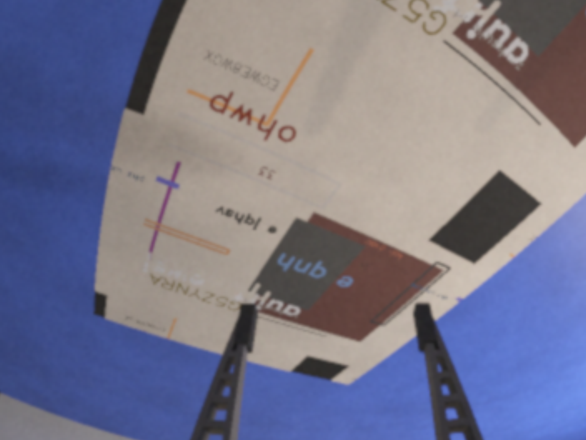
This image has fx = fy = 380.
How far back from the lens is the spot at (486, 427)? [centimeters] 39.6 cm
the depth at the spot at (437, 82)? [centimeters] 13.1 cm
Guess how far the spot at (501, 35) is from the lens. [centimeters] 11.5 cm
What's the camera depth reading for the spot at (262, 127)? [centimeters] 14.8 cm
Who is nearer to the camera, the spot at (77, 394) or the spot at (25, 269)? the spot at (25, 269)
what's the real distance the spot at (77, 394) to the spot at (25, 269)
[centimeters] 21.2 cm
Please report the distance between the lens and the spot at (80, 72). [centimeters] 13.1 cm
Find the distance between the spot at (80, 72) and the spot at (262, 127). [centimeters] 8.0 cm
